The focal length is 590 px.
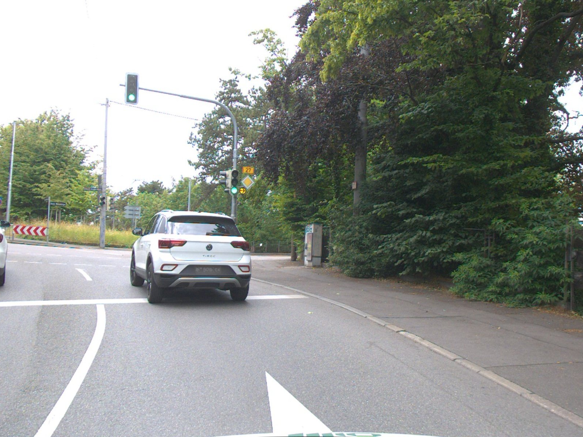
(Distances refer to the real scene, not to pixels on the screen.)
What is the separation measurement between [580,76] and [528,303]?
11517 millimetres

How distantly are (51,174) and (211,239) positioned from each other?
4089 centimetres

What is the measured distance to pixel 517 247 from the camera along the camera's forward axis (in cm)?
1186

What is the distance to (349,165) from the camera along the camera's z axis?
1895 centimetres

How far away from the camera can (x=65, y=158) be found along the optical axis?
2094 inches

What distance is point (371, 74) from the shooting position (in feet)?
44.3

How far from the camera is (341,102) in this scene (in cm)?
1323

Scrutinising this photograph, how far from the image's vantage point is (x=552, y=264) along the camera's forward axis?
33.7ft

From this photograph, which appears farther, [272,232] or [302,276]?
[272,232]

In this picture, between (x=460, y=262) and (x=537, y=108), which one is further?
(x=537, y=108)

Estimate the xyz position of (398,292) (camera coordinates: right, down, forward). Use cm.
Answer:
(226, 149, 1240)

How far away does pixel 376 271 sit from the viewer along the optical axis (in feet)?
50.6

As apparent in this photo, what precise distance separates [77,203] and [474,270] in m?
45.0

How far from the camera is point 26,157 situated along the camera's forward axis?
178 feet

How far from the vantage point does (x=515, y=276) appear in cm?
1046

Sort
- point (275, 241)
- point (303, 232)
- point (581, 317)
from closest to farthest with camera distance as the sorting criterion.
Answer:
point (581, 317) → point (303, 232) → point (275, 241)

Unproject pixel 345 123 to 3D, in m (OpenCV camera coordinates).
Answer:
(1.22, -2.03, 13.14)

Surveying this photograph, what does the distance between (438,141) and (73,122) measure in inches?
1905

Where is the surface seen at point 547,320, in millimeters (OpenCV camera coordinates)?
(3958, 1501, 9015)

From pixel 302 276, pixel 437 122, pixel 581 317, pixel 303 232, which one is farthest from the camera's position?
pixel 303 232

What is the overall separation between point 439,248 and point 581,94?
15.0 meters

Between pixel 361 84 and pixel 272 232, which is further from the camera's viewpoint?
pixel 272 232

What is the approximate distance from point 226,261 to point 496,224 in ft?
18.0
